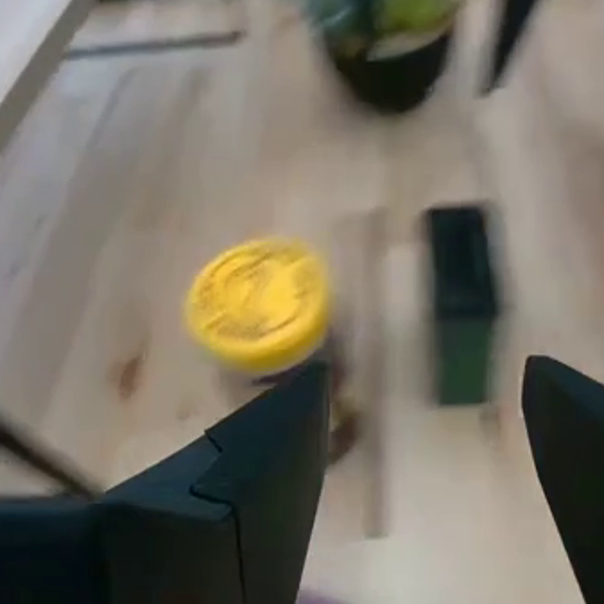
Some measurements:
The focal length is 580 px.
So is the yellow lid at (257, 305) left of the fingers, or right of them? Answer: Left.
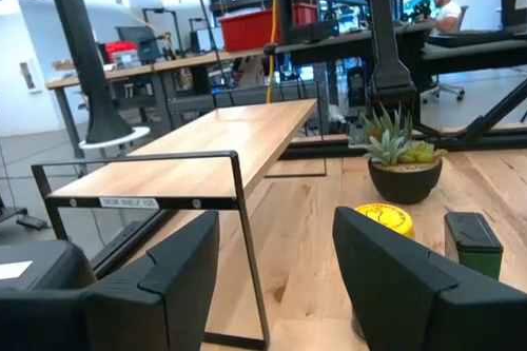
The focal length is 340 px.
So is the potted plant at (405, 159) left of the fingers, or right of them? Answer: Right.
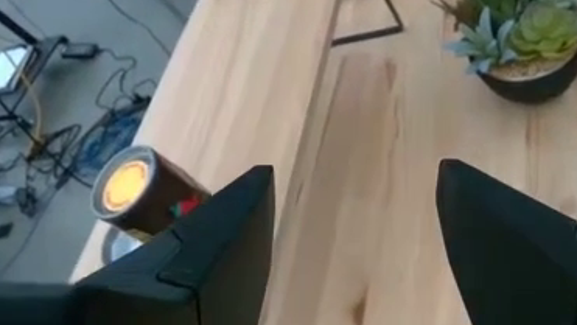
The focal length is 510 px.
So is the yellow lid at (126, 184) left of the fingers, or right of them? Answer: Left.
